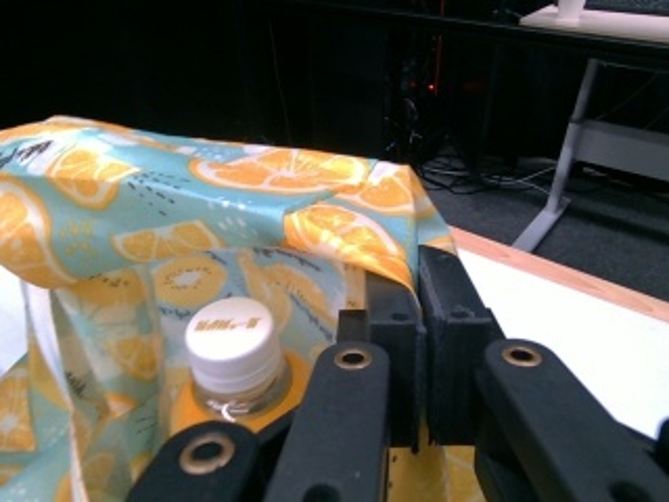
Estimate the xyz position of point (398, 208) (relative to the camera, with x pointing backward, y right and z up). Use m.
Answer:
(-0.127, 0.018, 0.012)

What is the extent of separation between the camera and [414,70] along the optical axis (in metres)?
1.903

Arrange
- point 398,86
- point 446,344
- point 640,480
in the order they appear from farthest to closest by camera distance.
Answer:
point 398,86, point 446,344, point 640,480

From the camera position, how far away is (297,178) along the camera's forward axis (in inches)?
5.68

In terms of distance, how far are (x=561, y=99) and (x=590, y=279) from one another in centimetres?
169.4

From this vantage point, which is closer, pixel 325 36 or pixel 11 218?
pixel 11 218

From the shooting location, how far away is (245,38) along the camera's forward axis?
1443 millimetres

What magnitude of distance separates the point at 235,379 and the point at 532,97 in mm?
2072

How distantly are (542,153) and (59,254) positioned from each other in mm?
2164

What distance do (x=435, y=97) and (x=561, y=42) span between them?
1137mm

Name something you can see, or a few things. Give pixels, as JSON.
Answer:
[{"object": "white cap", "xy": [233, 339]}]

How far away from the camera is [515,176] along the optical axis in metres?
1.931

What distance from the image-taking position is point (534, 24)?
3.441 ft

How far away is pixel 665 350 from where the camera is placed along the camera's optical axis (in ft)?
1.134

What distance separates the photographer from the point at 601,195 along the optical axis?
1.806 m

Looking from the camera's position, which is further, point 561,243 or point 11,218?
point 561,243

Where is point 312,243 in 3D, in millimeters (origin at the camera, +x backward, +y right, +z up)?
(-107, -5, 2)

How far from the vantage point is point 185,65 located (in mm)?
1463
